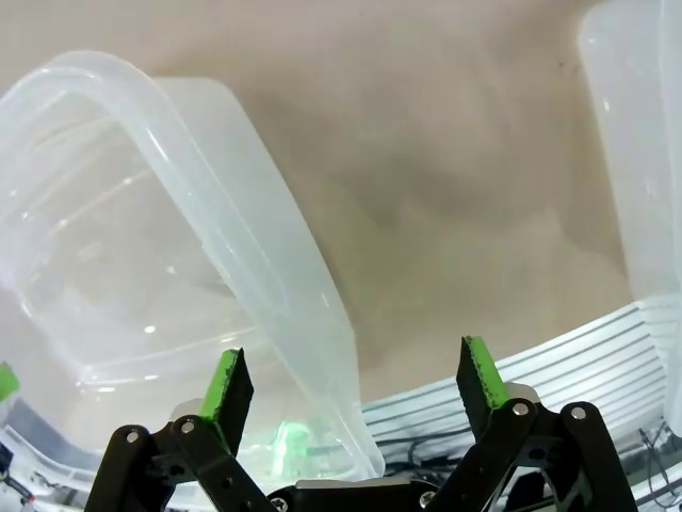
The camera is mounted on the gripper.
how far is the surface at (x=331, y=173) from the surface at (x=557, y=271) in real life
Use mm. Approx. 131 millimetres
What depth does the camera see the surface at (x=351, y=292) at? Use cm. Approx. 20.5 centimetres
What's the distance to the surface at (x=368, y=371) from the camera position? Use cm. Approx. 23.9 centimetres
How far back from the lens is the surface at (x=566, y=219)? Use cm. Approx. 17.1 centimetres
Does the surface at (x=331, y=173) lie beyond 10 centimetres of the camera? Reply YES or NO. YES
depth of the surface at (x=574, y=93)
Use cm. Approx. 13.7 centimetres
